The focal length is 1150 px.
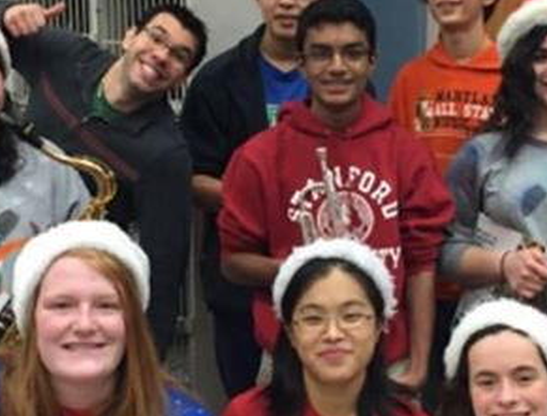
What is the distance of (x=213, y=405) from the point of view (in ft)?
11.9

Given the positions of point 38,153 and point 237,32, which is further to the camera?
point 237,32

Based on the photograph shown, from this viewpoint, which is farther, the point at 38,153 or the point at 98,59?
the point at 98,59

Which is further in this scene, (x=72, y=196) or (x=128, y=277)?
(x=72, y=196)

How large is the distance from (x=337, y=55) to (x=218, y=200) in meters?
0.67

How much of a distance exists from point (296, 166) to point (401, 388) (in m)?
0.57

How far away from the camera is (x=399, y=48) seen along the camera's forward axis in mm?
4275

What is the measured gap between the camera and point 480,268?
2409 mm

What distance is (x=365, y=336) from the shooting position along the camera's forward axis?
1937 mm

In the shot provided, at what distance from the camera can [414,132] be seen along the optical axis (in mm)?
2832

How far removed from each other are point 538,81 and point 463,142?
364 millimetres

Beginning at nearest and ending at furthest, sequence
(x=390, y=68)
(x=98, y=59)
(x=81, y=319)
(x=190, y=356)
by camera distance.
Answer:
(x=81, y=319) < (x=98, y=59) < (x=190, y=356) < (x=390, y=68)

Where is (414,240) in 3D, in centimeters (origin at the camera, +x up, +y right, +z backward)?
(-7, 30, -248)

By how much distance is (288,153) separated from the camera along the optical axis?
2522 millimetres

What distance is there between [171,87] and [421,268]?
77 cm

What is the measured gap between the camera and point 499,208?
95.3 inches

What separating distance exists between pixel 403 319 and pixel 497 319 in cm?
74

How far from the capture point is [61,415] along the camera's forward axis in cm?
181

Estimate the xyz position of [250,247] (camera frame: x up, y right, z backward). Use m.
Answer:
(-0.09, -0.05, -2.57)

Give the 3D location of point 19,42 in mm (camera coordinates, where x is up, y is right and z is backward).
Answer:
(412, -632, -2899)

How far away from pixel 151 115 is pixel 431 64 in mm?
706

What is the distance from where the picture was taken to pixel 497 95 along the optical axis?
8.30ft

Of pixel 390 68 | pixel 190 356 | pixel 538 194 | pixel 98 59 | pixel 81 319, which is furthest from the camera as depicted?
pixel 390 68
